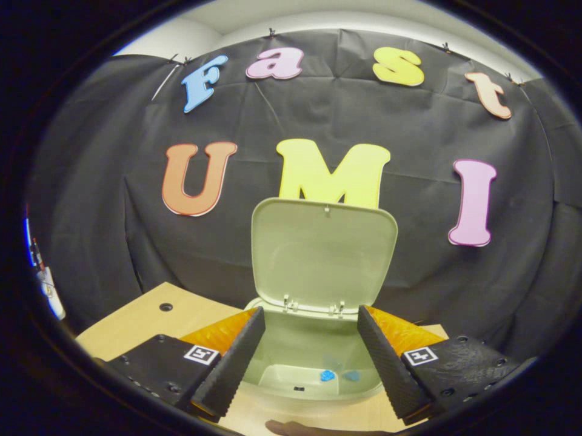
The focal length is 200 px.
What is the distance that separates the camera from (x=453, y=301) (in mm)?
429

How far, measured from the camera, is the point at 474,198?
373 mm

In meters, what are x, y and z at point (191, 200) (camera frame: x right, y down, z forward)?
(-0.361, -0.072, 0.627)

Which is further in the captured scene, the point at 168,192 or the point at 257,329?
the point at 168,192

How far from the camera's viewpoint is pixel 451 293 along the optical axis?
43.2cm

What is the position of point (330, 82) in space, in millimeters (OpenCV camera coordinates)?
(114, -544, 508)

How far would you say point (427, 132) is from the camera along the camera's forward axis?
0.433m

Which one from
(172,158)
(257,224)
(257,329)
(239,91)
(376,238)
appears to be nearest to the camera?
(257,329)

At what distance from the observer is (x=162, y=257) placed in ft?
2.268

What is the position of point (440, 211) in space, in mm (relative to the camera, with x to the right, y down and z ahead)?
(428, -28, 436)

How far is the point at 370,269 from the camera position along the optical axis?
0.239 m

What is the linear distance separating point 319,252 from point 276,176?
39.6 centimetres

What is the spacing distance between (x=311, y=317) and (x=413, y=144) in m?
0.580

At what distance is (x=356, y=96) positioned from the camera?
1.629 feet

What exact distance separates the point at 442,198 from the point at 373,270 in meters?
0.405

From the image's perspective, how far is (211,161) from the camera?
614mm

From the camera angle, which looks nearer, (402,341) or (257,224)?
(402,341)

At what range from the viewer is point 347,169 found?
0.533 metres

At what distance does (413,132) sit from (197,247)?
847 millimetres

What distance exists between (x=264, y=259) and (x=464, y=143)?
0.676 meters

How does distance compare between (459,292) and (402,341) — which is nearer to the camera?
(402,341)

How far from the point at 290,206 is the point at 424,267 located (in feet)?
1.638

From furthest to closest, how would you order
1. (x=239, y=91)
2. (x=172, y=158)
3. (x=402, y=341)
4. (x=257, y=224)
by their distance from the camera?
(x=172, y=158)
(x=239, y=91)
(x=257, y=224)
(x=402, y=341)
